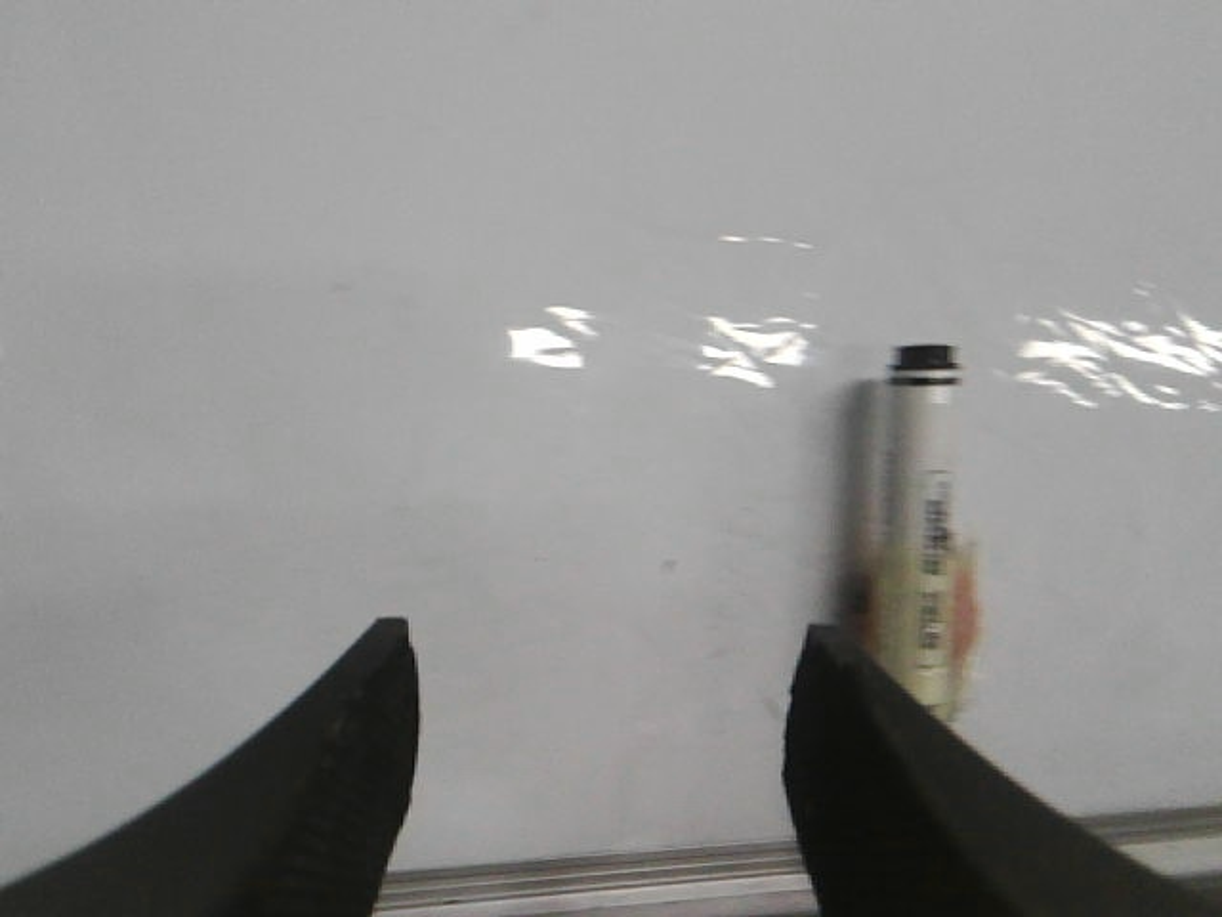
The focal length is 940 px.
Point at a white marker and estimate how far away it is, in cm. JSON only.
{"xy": [913, 610], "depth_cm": 22.5}
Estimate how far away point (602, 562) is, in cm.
22.5
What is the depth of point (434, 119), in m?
0.217
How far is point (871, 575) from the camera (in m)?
0.237
